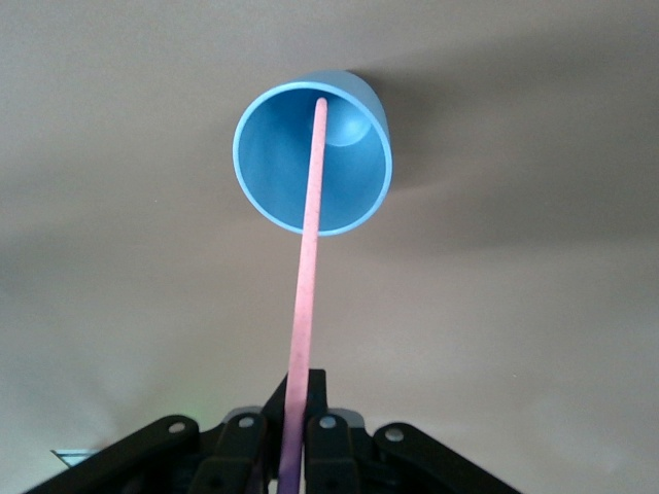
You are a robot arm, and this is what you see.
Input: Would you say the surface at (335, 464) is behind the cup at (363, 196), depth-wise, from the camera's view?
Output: No.
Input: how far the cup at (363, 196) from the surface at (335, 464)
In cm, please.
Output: 14.6
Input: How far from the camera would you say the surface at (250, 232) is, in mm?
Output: 348
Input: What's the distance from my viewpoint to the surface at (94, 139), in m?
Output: 0.321
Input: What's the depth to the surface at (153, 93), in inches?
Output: 11.5
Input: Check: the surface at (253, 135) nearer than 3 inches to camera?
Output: No.
